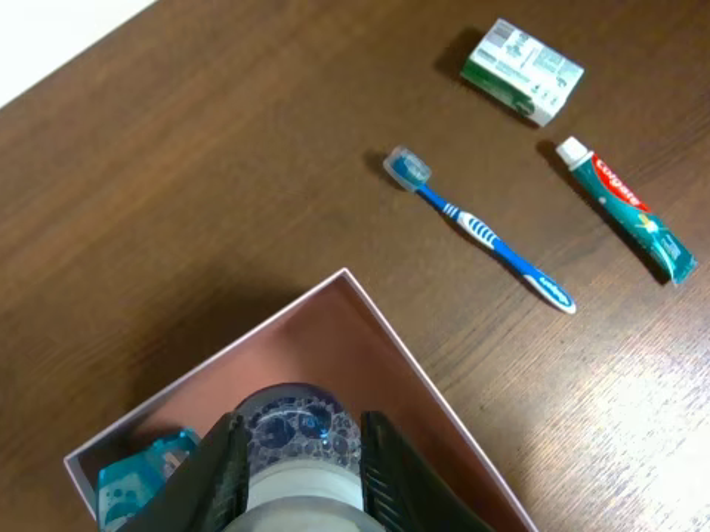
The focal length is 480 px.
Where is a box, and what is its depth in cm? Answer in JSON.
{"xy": [519, 71], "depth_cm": 39.7}
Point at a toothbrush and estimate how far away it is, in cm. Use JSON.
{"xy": [407, 169], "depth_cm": 38.5}
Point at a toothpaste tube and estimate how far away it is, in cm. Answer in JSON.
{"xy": [608, 189], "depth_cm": 38.7}
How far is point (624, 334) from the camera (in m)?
0.380
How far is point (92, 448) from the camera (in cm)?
27.1
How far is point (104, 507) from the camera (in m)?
0.214
